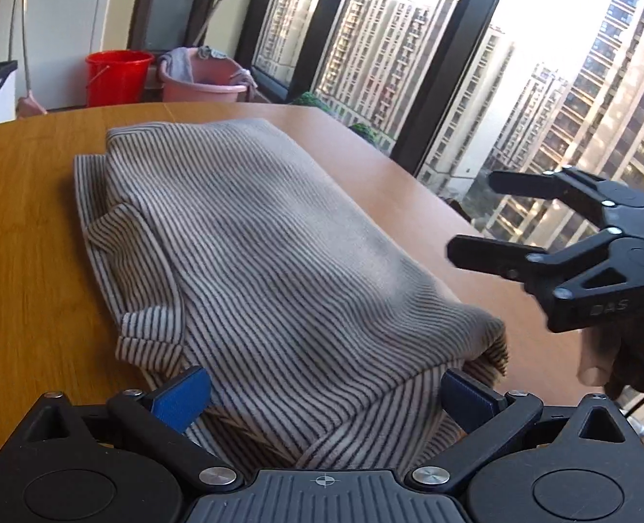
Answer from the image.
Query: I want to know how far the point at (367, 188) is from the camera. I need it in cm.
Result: 36.9 cm
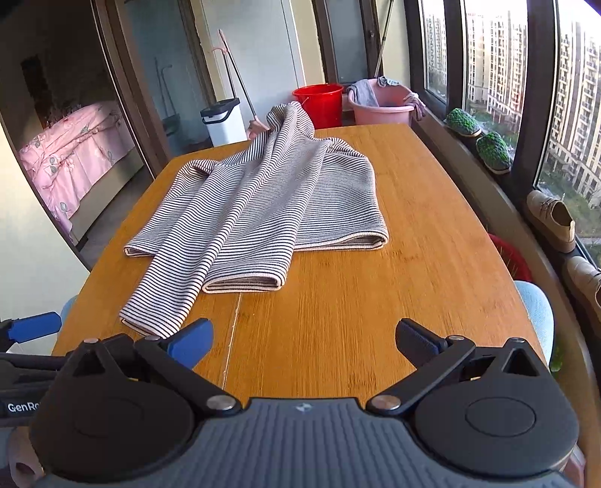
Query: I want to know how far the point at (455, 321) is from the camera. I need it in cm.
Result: 20.2 cm
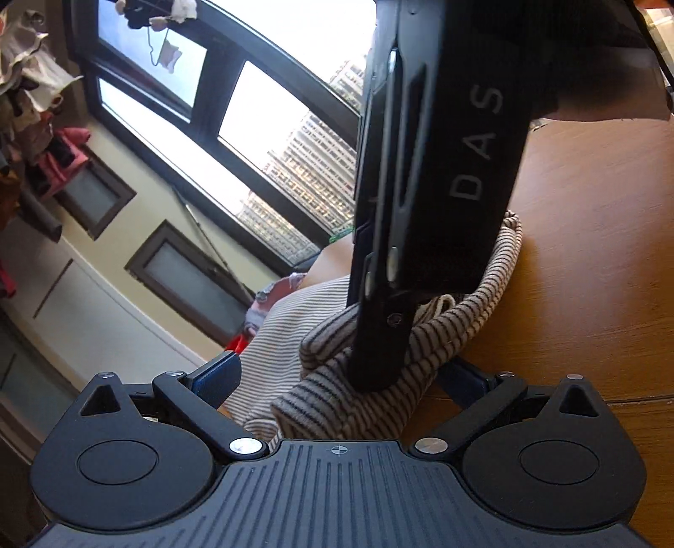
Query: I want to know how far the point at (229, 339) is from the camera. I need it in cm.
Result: 196.6 cm
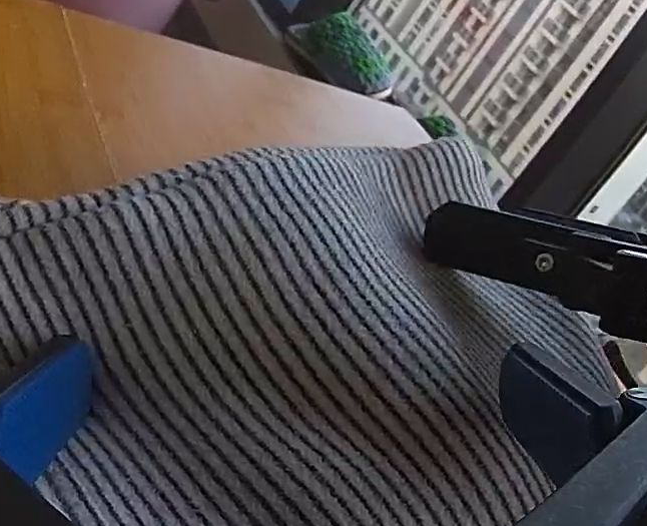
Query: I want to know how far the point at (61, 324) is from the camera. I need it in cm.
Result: 15.0 cm
